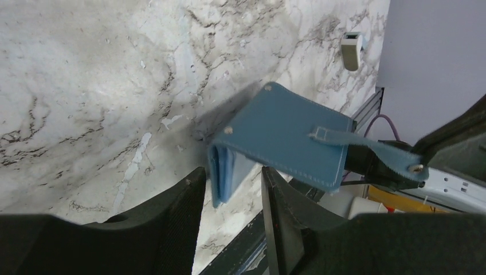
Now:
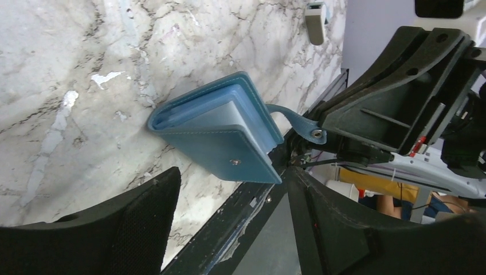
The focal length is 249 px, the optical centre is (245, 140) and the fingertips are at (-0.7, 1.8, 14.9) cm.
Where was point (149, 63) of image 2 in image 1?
[203, 105]
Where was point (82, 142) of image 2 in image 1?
[150, 171]
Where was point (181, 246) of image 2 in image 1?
[215, 254]
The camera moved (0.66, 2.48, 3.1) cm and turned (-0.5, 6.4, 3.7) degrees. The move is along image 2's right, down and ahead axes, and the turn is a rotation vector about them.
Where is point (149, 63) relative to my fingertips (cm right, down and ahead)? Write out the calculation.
Same point in image 1: (203, 105)
Lens distortion: small
Without the rotation = (203, 105) rotated by (0.5, -6.4, -3.7) degrees = (171, 106)
Disparity in y = 106 - 63 = 43 px
Pixels from centre = 106 - 140 = -34 px
Depth = (focal length * move down - pixels from centre * move ahead) / disparity = (249 * 2.48 - (-34) * 3.1) / 43 = (617.52 - (-105.4)) / 43 = 722.92 / 43 = 16.8 cm
Right of the camera = (x - centre x) * depth / focal length = (149 - 245) * 16.8 / 249 = -6.5 cm
Down from the camera = (y - centre y) * depth / focal length = (63 - 140) * 16.8 / 249 = -5.2 cm
From the fingertips = (right, down, depth) - fingertips = (-6.5, -5.2, 16.8) - (-0.7, 1.8, 14.9) = (-5.8, -7.0, 1.9) cm
If I closed now, would that point be between the fingertips? no
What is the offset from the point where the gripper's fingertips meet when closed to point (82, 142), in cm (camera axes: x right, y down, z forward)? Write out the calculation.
Same point in image 1: (150, 171)
Lens distortion: small
Without the rotation = (150, 171) rotated by (0.5, -6.4, -3.7) degrees = (119, 178)
Disparity in x = 119 - 82 = 37 px
Pixels from centre = 119 - 245 = -126 px
Depth = (focal length * move right - pixels from centre * move ahead) / disparity = (249 * 0.66 - (-126) * 3.1) / 37 = (164.34 - (-390.6)) / 37 = 554.94 / 37 = 15.0 cm
Right of the camera = (x - centre x) * depth / focal length = (82 - 245) * 15.0 / 249 = -9.8 cm
Down from the camera = (y - centre y) * depth / focal length = (142 - 140) * 15.0 / 249 = 0.1 cm
From the fingertips = (right, down, depth) - fingertips = (-9.8, 0.1, 15.0) - (-0.7, 1.8, 14.9) = (-9.1, -1.7, 0.1) cm
If I closed now, would that point be between the fingertips? no
